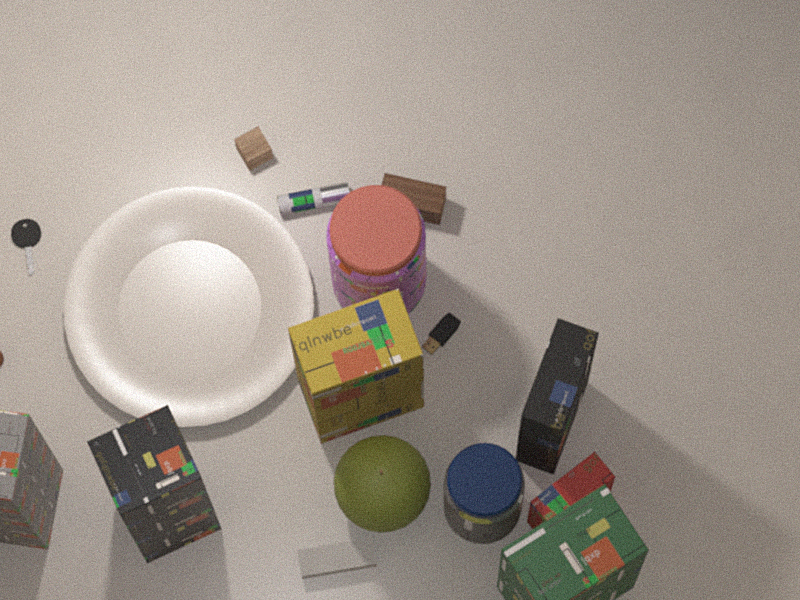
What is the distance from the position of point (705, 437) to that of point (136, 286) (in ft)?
1.712

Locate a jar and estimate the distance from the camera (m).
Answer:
(483,493), 2.128 m

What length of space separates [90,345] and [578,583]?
0.508 metres

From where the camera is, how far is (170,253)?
7.562ft

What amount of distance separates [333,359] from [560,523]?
0.228 metres

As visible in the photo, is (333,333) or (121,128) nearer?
(333,333)

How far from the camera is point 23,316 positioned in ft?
7.526

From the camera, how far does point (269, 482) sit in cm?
224.7

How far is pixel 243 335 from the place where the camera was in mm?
2282

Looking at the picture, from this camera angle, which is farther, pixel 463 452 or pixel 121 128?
pixel 121 128

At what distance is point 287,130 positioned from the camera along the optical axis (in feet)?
7.682

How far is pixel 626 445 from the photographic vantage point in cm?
225.3

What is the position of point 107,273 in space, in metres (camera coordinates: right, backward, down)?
(-0.261, -2.294, -0.024)

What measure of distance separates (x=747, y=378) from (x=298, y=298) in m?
0.403

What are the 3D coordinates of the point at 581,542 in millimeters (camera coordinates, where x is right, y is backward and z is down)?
(145, -2056, 194)

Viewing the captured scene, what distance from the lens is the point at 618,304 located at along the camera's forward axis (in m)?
2.290

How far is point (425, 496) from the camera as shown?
2.189m
